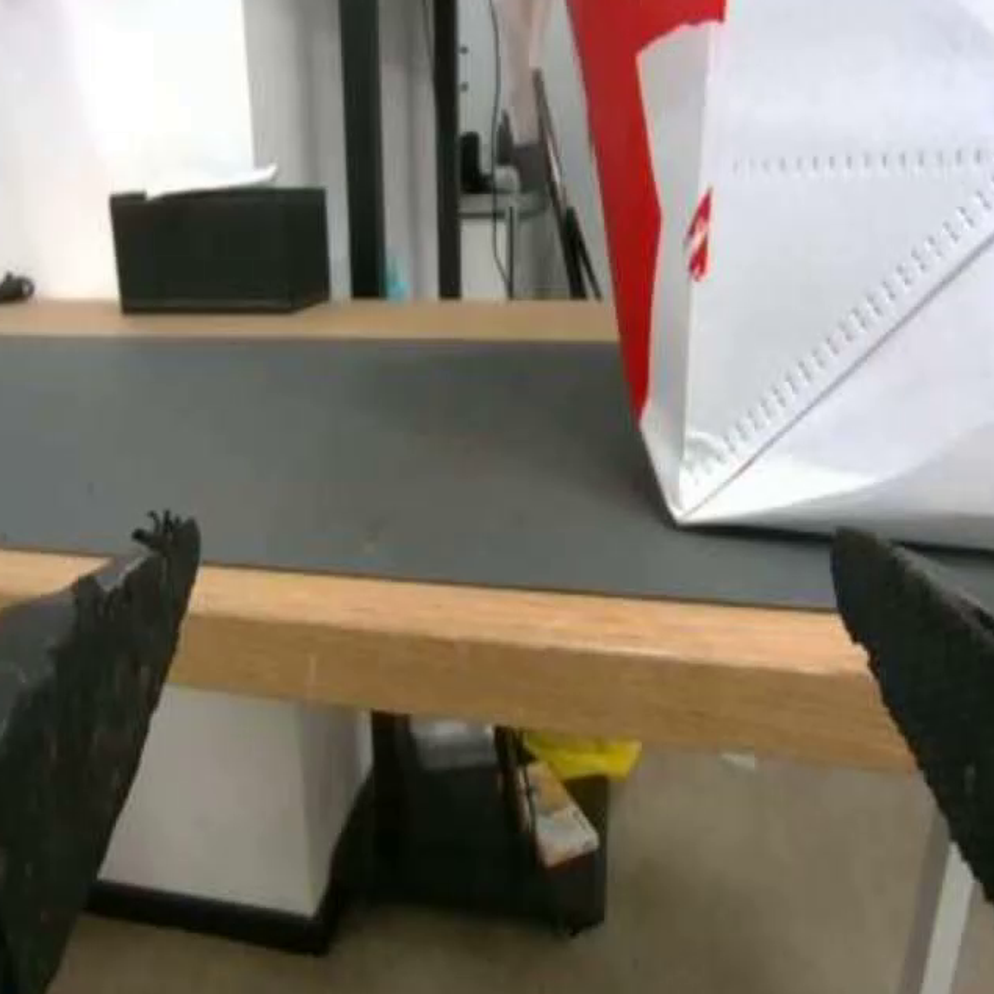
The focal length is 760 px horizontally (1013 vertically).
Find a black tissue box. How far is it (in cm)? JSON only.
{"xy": [216, 249], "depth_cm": 78.2}
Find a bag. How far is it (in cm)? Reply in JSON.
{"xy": [905, 205], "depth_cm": 22.2}
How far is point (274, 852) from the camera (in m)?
1.18
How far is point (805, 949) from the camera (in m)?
1.15
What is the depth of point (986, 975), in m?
1.12
